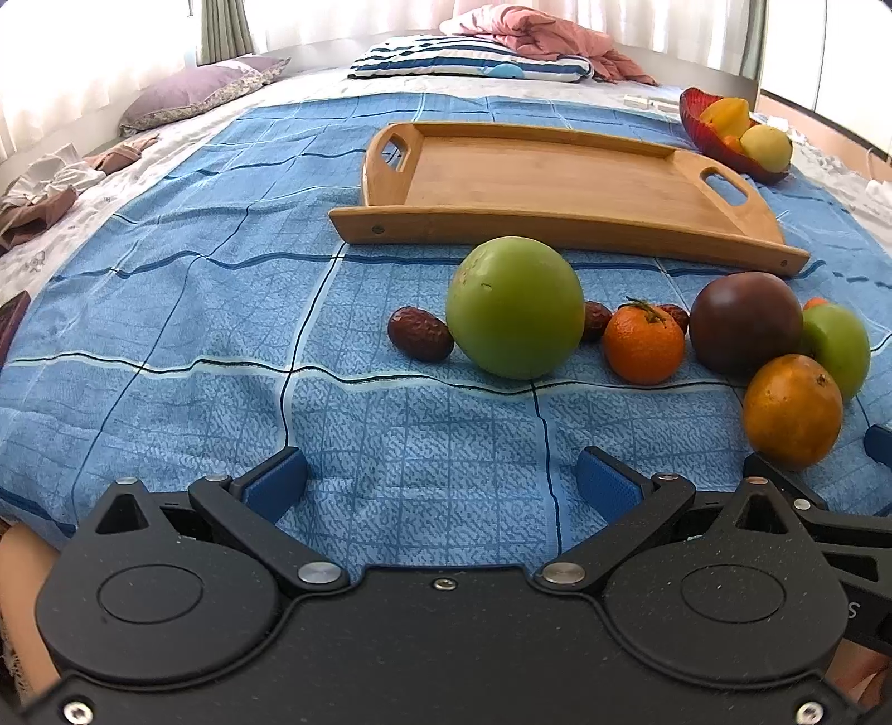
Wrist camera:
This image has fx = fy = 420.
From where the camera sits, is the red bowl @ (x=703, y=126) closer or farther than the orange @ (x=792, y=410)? farther
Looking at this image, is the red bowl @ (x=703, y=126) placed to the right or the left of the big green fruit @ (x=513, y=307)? right
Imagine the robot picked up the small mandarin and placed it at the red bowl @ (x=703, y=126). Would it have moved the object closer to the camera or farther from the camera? farther
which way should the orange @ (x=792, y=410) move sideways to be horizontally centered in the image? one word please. left
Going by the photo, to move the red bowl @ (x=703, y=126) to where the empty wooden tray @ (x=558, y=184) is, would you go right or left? left
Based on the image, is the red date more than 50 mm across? No.
